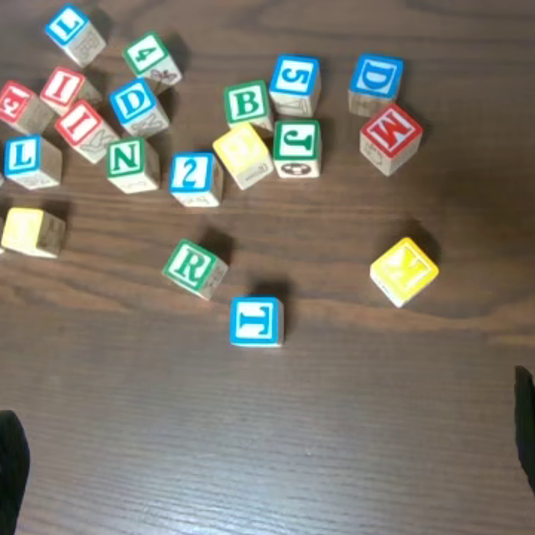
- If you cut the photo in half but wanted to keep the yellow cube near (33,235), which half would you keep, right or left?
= left
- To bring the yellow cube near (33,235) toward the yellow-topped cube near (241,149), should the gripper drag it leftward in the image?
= no
